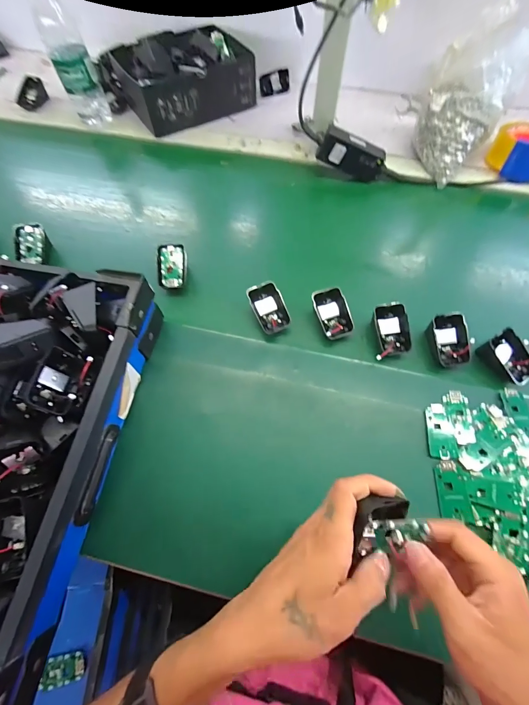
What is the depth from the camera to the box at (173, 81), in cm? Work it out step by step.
Edge pixels: (123, 96), (254, 56)
Actual size across the line of sight ≈ 28.3 cm
Size in pixels = √((254 - 123)² + (96 - 56)²) = 137 px
Focal length ≈ 330 px
Depth = focal length × actual size / size in pixels = 330 × 28.3 / 137 = 68.2 cm
